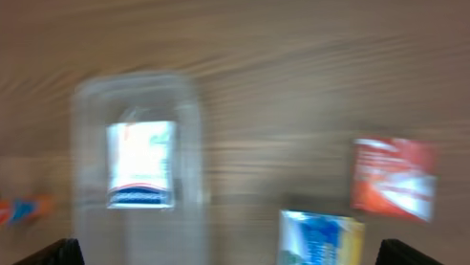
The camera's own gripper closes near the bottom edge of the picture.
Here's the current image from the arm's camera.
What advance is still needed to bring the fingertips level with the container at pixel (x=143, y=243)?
25.8 cm
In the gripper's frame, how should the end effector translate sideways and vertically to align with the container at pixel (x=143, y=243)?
11.3 cm to the left and 23.1 cm down
